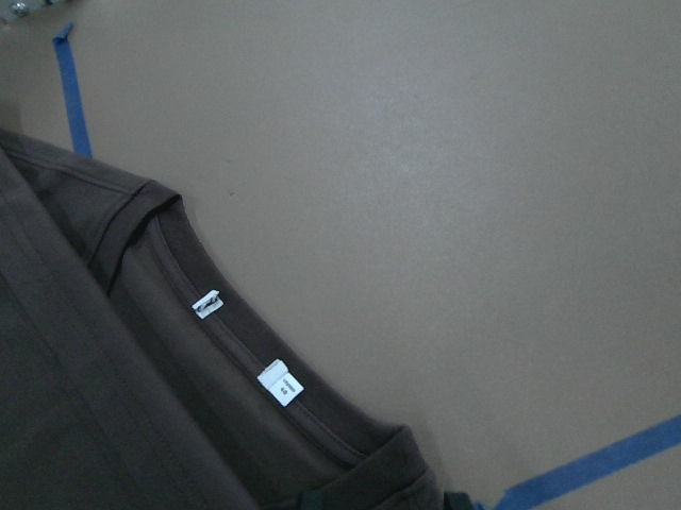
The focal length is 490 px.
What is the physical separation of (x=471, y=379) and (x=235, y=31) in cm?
25.3

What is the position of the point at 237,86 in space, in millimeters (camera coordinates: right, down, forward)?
(-63, -101, 297)

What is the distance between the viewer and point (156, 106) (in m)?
0.297

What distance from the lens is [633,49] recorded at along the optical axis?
0.279m

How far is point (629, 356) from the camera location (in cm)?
21.8

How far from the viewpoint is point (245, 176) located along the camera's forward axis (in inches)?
10.73

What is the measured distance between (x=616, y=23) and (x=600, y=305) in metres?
0.174

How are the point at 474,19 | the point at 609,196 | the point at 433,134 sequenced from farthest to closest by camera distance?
1. the point at 474,19
2. the point at 433,134
3. the point at 609,196

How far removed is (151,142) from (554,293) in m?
0.234

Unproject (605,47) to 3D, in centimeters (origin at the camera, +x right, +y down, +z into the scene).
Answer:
(15.1, -11.8, 28.1)

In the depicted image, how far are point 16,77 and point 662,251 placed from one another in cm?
39.0

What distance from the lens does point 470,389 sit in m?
0.219

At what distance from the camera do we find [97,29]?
32.7 cm

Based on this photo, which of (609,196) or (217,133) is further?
(217,133)

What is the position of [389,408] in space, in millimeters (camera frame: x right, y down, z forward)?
(21, 69, 220)

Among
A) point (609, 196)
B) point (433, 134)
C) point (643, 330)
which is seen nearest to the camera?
point (643, 330)

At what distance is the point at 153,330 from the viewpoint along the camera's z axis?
9.56 inches

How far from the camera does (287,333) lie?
0.778 ft

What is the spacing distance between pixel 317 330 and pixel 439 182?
101 millimetres

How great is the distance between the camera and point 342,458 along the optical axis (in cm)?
21.2

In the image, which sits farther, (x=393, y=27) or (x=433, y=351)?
(x=393, y=27)

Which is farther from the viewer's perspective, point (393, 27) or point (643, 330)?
point (393, 27)

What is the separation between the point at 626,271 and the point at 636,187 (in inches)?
1.84
